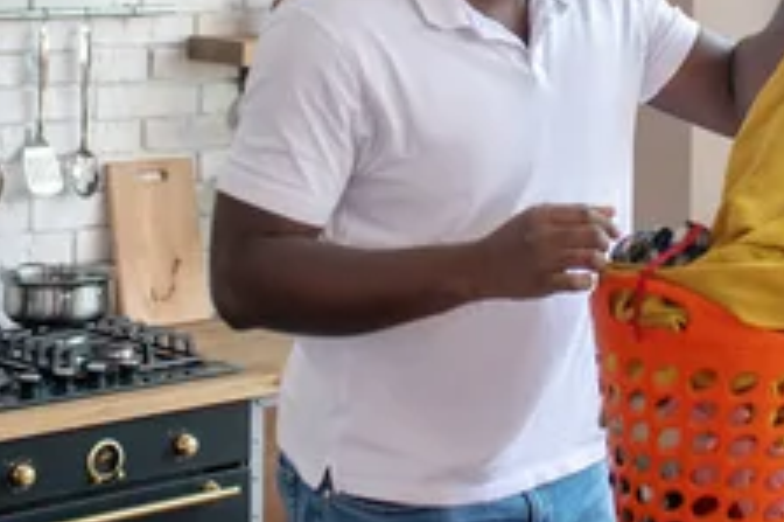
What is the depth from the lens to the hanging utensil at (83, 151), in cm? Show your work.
Edges: (84, 24), (83, 199)
Actual size across the line of sight ≈ 33.9 cm
Size in pixels = sqrt((84 - 83)^2 + (199 - 24)^2) = 175 px
Focal length ≈ 2120 px
Distance = focal length * actual size / size in pixels = 2120 * 33.9 / 175 = 410.7 cm
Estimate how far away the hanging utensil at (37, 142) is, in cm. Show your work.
Edges: (36, 27), (53, 199)
Actual size across the line of sight ≈ 32.7 cm
Size in pixels = sqrt((53 - 36)^2 + (199 - 27)^2) = 173 px
Distance = focal length * actual size / size in pixels = 2120 * 32.7 / 173 = 400.7 cm
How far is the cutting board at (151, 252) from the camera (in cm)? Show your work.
Edges: (148, 158), (165, 326)
Actual size across the line of sight ≈ 33.5 cm
Size in pixels = sqrt((165 - 148)^2 + (326 - 158)^2) = 169 px
Distance = focal length * actual size / size in pixels = 2120 * 33.5 / 169 = 420.2 cm
